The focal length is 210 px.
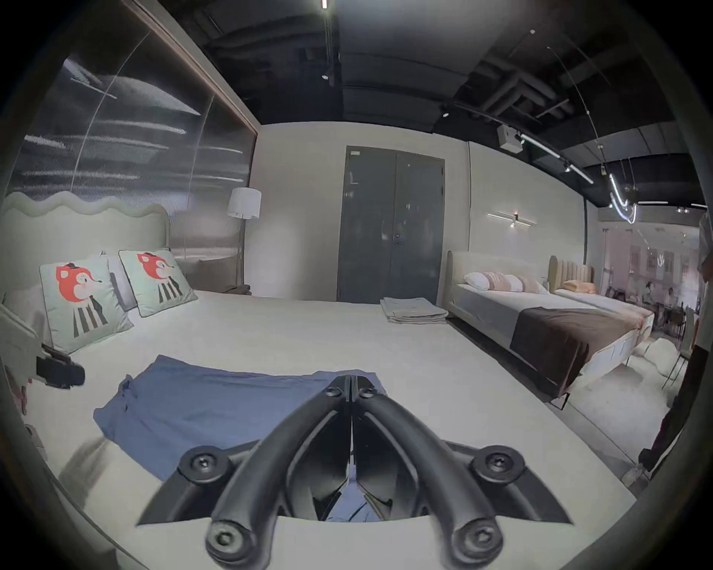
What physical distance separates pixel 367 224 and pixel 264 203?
147.0cm

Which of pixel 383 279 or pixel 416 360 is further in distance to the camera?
pixel 383 279

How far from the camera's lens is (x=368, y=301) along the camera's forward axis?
2.910 meters

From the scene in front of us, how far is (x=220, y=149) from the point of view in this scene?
68.92 inches

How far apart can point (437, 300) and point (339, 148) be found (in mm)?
2609

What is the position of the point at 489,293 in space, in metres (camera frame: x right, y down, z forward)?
(1.475, 0.085, 2.040)

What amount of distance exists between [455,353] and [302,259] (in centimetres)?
244.0

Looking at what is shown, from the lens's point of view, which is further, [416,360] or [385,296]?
[385,296]

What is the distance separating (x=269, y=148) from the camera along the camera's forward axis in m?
2.497

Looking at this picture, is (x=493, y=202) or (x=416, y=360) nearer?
(x=416, y=360)

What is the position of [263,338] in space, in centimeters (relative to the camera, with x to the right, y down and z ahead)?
(-32.7, 18.4, 68.2)

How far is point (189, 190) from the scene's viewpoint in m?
1.423

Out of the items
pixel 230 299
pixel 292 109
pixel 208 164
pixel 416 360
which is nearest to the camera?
pixel 416 360

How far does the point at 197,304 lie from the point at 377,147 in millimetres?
2860

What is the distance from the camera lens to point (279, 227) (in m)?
2.684

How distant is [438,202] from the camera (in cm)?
271.2

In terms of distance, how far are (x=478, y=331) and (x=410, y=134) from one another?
9.314 feet

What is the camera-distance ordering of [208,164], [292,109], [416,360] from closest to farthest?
[416,360] → [208,164] → [292,109]

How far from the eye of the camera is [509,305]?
153.1cm

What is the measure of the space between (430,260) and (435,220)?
579 millimetres

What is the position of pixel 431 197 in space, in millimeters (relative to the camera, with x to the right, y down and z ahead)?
(1065, -1260, 2699)

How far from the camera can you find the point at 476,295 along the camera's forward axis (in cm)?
211.9

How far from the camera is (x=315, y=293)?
2.855 metres
